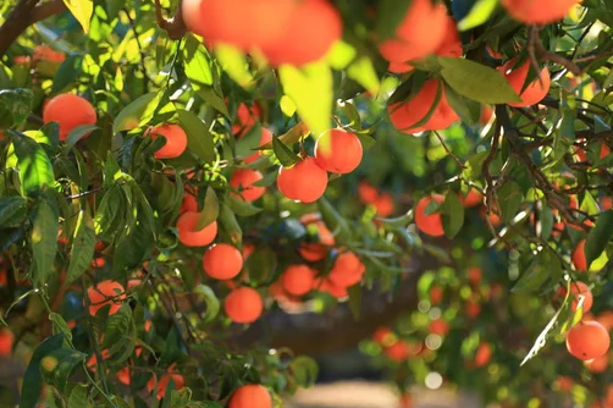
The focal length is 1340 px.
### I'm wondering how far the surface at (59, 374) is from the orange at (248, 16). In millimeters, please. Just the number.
537

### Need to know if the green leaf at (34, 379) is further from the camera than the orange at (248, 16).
yes

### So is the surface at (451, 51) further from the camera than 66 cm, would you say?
yes

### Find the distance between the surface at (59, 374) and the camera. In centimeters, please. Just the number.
124.2

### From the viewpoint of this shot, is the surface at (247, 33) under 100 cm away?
yes

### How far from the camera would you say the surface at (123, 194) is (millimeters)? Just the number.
1342

